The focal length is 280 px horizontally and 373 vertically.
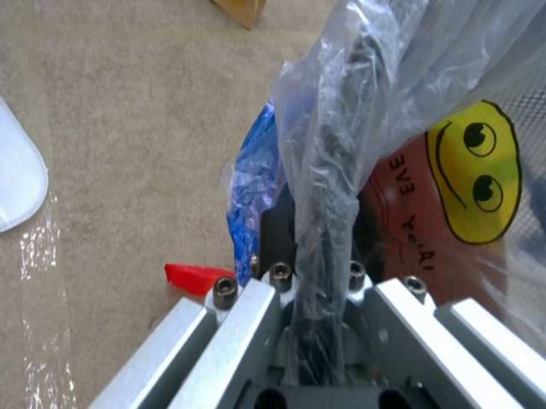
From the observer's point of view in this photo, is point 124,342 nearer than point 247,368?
No

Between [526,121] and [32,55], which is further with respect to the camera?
[32,55]

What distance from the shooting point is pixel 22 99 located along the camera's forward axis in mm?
429

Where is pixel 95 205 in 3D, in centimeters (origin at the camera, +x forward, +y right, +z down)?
(40.4, -26.0, 0.4)

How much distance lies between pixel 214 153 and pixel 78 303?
0.904 ft

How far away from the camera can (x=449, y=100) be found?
12.2cm

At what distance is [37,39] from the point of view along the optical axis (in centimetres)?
48.3

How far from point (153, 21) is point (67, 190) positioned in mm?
358

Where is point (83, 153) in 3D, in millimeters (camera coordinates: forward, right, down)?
(430, -295, -57)

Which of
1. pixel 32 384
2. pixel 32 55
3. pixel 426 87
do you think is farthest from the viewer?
pixel 32 55

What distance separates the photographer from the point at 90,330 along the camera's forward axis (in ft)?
1.11

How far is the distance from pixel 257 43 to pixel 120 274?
53.5 cm

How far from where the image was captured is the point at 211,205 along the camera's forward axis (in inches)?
18.61

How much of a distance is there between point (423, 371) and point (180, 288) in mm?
376

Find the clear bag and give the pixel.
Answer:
[336,131]

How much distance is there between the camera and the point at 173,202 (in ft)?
1.48

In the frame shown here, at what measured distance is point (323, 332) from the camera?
0.311ft

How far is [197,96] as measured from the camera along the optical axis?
0.56m
